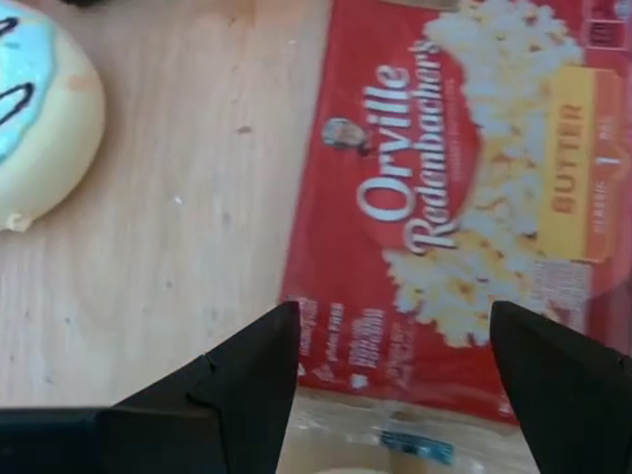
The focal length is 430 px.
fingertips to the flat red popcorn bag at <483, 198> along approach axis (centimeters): 3.1
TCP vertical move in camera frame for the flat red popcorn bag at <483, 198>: up
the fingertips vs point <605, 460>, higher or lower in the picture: higher
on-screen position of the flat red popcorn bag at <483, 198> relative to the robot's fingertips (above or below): above
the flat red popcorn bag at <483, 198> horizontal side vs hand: right
